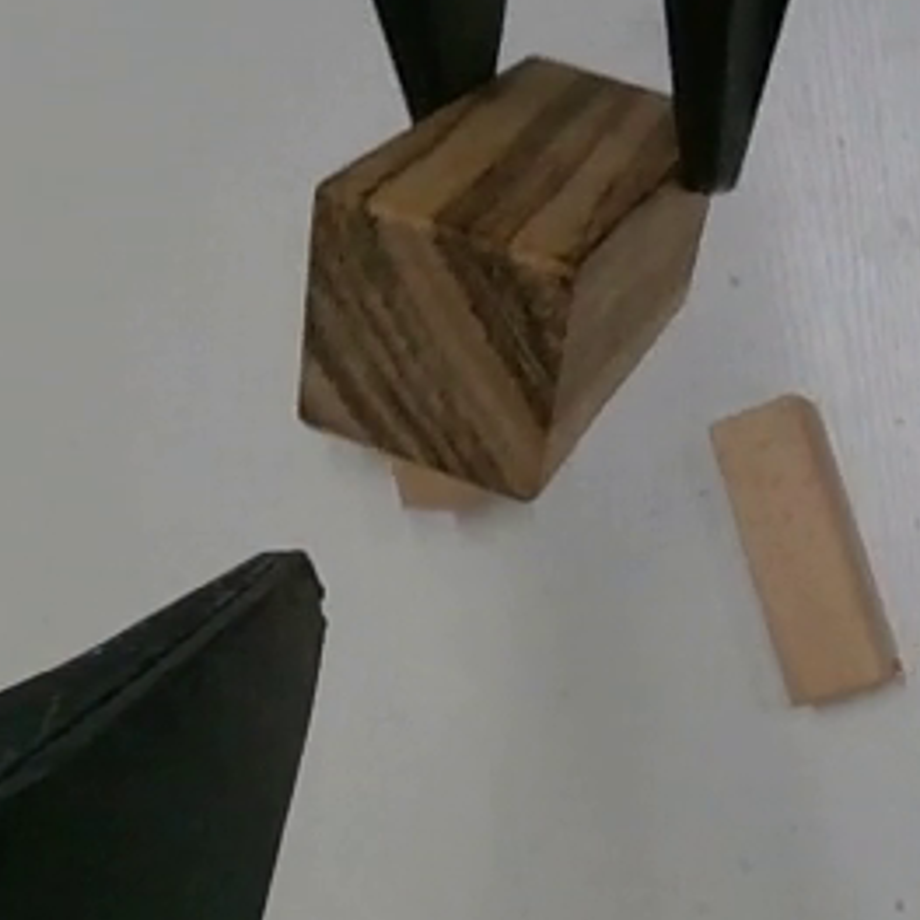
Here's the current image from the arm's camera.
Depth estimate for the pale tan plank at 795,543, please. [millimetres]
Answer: 416 millimetres
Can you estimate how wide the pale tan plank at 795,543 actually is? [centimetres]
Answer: 3.4 centimetres
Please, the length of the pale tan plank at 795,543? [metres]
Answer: 0.091 metres
